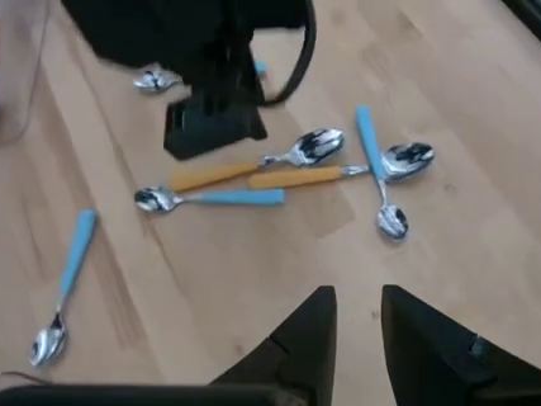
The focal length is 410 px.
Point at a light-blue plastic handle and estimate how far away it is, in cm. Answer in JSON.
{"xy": [364, 113], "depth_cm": 44.4}
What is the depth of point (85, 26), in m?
0.163
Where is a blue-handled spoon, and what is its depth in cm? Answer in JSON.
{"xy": [50, 343], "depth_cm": 38.0}
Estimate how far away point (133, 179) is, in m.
0.445
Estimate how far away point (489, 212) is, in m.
0.411
